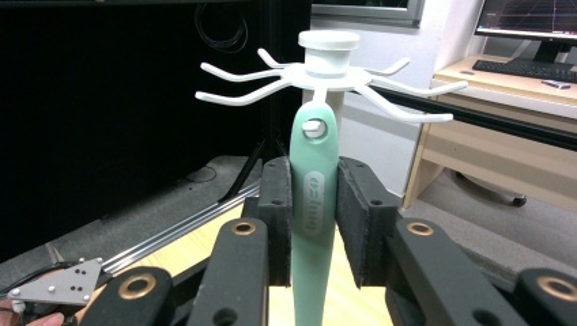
Compute the depth of the point at (275, 171) in camera coordinates. (in m)
The camera is 0.10 meters from the point at (275, 171).

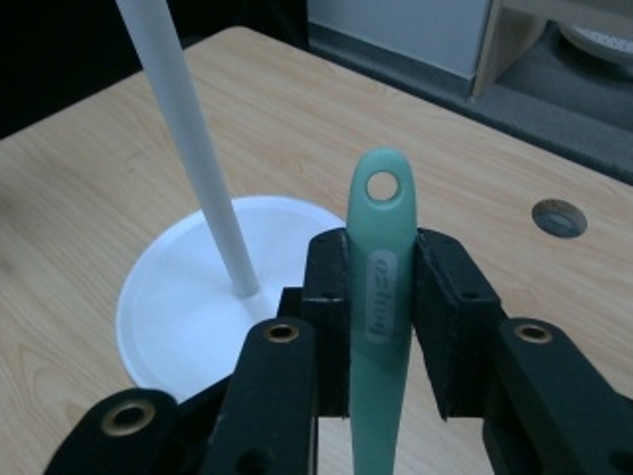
Compute the depth of the stand pole at pixel (186, 139) in camera coordinates. (in m)
The camera is 0.23 meters from the stand pole at pixel (186, 139).

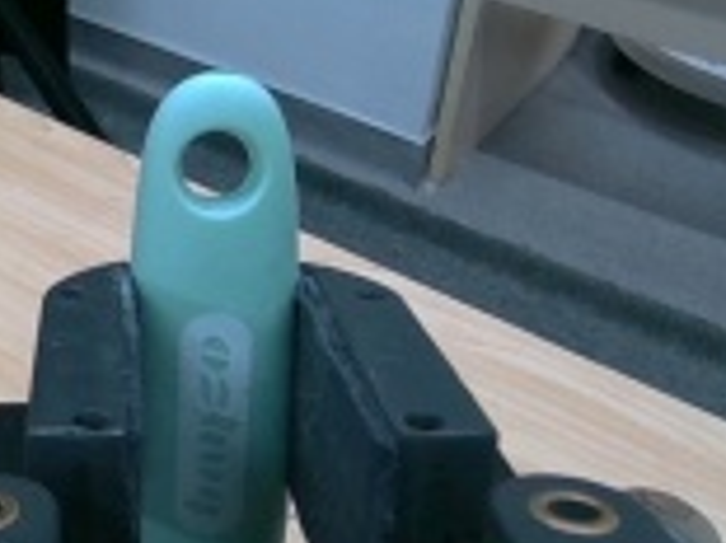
Compute the depth of the pale green utensil at pixel (208, 428) in camera coordinates. (in m)
The camera is 0.10 meters from the pale green utensil at pixel (208, 428).

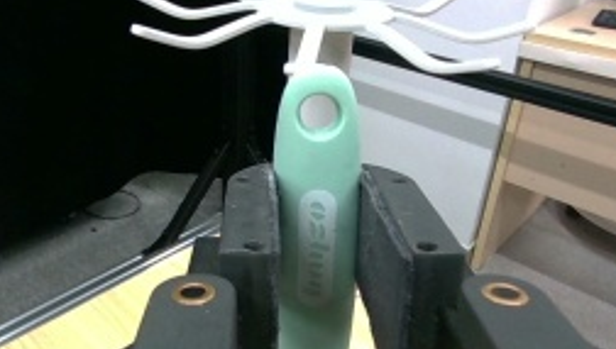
Compute the depth of the spatula handle at pixel (316, 250) in camera coordinates. (in m)
The camera is 0.11 meters from the spatula handle at pixel (316, 250).

